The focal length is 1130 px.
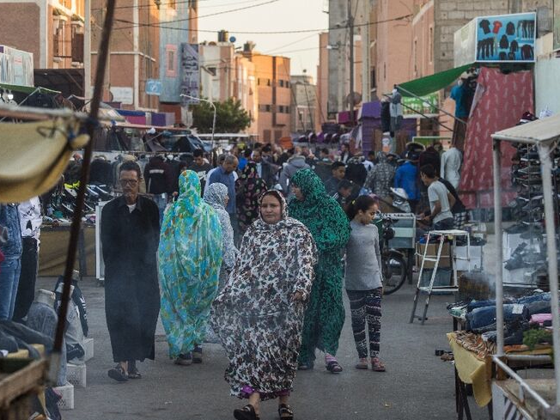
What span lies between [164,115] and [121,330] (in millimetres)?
40524

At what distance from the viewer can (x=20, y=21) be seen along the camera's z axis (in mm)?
40555

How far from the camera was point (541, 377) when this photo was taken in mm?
8867

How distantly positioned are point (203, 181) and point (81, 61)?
23988 mm

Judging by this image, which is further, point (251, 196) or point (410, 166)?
point (410, 166)

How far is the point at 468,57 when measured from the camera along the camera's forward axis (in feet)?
60.9

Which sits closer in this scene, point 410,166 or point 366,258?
point 366,258

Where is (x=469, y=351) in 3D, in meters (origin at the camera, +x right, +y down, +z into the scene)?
(1.17, 0.88, 6.99)

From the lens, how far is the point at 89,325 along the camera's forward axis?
468 inches

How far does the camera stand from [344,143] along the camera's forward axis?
49.4 meters

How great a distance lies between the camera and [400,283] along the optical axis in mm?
14755

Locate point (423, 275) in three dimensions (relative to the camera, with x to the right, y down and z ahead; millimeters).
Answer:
(1661, 758, 13122)

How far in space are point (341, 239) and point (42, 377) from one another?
202 inches

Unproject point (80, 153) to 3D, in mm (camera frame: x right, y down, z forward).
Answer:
(-4669, -1325, 26356)

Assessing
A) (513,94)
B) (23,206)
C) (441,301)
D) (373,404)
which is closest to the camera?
(373,404)

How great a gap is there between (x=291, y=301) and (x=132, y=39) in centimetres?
5161

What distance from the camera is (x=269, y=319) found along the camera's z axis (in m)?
7.94

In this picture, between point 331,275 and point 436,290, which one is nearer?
point 331,275

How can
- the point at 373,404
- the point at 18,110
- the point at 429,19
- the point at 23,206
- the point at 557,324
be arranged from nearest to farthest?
1. the point at 18,110
2. the point at 557,324
3. the point at 373,404
4. the point at 23,206
5. the point at 429,19

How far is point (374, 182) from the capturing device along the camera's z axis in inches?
825

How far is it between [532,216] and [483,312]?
5205 millimetres

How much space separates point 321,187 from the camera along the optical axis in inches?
383

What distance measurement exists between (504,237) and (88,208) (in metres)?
8.95
